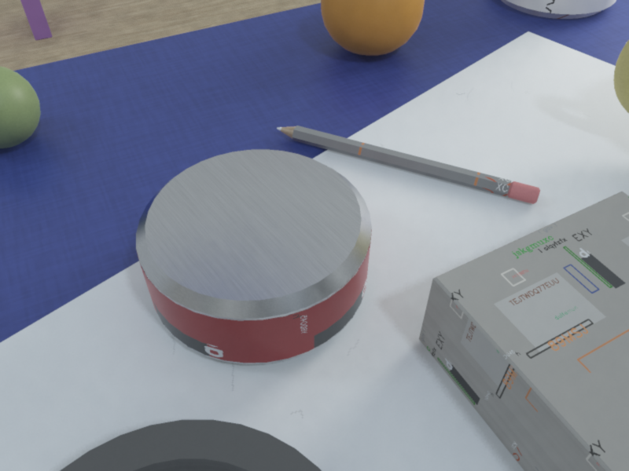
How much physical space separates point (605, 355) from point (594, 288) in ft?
0.082

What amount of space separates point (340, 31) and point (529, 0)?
0.144m

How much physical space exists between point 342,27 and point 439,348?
20.6 centimetres

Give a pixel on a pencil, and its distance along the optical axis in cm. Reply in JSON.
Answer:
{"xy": [414, 164], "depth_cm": 27.3}

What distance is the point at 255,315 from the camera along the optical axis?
0.594 ft

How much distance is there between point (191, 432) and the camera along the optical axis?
0.533 ft

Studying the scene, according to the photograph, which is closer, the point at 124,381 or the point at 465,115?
the point at 124,381

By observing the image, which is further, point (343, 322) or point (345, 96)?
point (345, 96)

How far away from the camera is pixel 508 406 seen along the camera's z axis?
0.173 m

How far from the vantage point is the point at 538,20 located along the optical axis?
0.390 metres

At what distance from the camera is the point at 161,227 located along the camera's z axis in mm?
203

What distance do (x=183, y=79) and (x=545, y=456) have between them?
0.892 ft

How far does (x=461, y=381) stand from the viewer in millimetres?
194

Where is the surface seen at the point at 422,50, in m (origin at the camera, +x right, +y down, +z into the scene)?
(0.068, -0.116, 0.361)

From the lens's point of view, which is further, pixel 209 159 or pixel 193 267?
pixel 209 159

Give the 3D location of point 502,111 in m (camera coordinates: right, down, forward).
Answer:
(0.102, -0.068, 0.314)

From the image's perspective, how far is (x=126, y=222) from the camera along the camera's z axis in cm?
25.5

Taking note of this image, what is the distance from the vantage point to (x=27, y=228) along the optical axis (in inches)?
9.94
